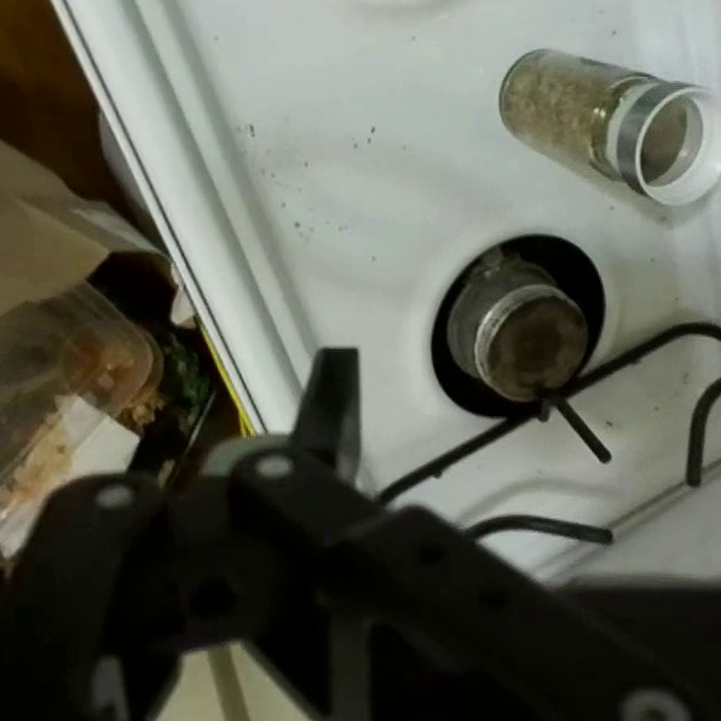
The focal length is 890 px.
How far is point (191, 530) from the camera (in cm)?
11.1
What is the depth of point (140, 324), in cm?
58.5
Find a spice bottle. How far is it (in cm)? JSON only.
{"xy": [601, 117], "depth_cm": 34.1}
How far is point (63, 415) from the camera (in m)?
0.58
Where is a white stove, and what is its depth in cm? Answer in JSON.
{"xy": [396, 92], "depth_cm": 38.2}
